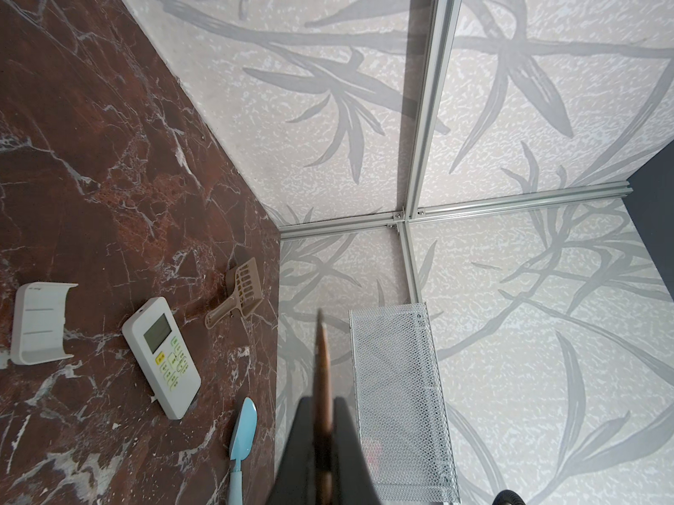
Pixel x=301, y=272 from the loose white cover @ x=39, y=323, distance in cm?
About 65.3 cm.
closer to camera: the loose white cover @ x=39, y=323 or pixel x=183, y=144?
The loose white cover @ x=39, y=323.
When you look at this picture and think about how far things are from the camera, which would you say is nearer, pixel x=137, y=216 or pixel x=571, y=359?
Pixel x=137, y=216.
Straight-line distance, pixel x=571, y=359 to pixel x=311, y=450 in cm?
About 83.7 cm.
Pixel x=415, y=466 to pixel x=591, y=357, how far in cm?
About 46.8 cm.
Estimate the real-world distance between pixel x=183, y=144 and pixel x=137, y=216. Give it in cm.
About 14.9 cm.
